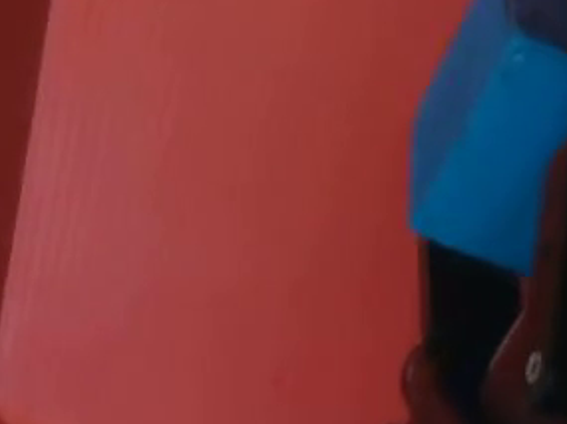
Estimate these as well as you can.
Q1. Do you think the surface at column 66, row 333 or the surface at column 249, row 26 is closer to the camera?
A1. Looking at the surface at column 66, row 333 and the surface at column 249, row 26, what sits nearer the lens is the surface at column 249, row 26.

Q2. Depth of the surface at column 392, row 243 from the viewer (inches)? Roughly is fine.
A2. The z-distance from the camera to the surface at column 392, row 243 is 12 inches.

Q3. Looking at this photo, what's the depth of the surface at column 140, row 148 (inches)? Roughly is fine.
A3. The estimated depth of the surface at column 140, row 148 from the camera is 12 inches.

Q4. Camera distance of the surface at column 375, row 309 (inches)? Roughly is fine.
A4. Measured from the camera, the surface at column 375, row 309 is 12 inches away.

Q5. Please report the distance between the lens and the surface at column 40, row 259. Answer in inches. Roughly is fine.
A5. The surface at column 40, row 259 is at a depth of 12 inches.

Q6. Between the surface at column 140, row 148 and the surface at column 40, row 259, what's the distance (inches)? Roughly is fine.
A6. The distance from the surface at column 140, row 148 to the surface at column 40, row 259 is 2 inches.

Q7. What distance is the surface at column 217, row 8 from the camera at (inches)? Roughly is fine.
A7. The surface at column 217, row 8 lies at roughly 11 inches from the camera.

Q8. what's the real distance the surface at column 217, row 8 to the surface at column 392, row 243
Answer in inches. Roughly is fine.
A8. The direct distance between the surface at column 217, row 8 and the surface at column 392, row 243 works out to 3 inches.

